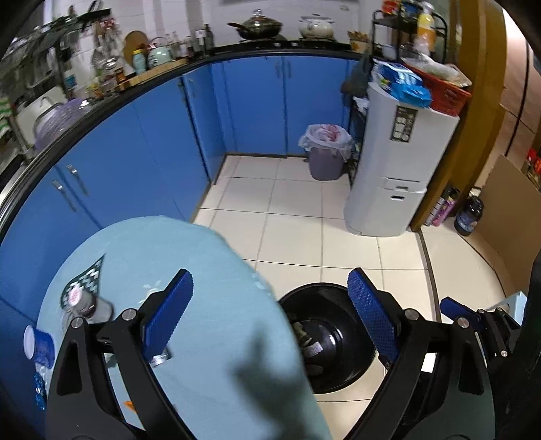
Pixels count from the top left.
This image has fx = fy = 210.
- Where along the depth axis is the spot at pixel (x=239, y=109), counting from the camera? Give it in inches.
- around 49.1 in
- Can you tell how far the spot at pixel (x=235, y=233) is from the camera? Give it in inches.
- around 42.3 in
- Next: the spot at pixel (x=218, y=257) or the spot at pixel (x=238, y=360), which is closer to the camera?
- the spot at pixel (x=238, y=360)
- What's the camera depth reading for the spot at pixel (x=258, y=207)? Give it in inches.
- around 46.9 in
- Out of the spot at pixel (x=366, y=250) and the spot at pixel (x=179, y=267), which one is the farther away?
- the spot at pixel (x=366, y=250)
